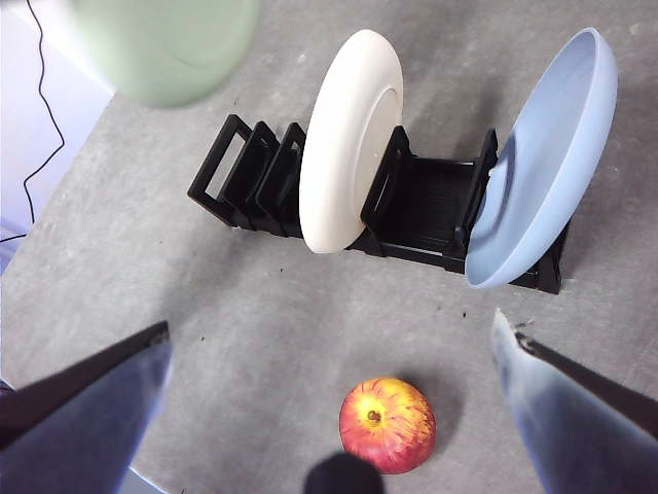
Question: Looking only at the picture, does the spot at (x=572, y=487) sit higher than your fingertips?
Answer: no

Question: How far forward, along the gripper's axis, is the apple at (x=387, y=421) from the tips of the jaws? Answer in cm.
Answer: approximately 16.0 centimetres

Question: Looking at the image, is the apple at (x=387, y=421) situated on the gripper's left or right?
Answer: right

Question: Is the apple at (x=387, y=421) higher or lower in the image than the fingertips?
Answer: lower

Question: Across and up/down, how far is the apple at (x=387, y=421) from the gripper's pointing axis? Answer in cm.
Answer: right by 3.8 centimetres, then down by 17.5 centimetres

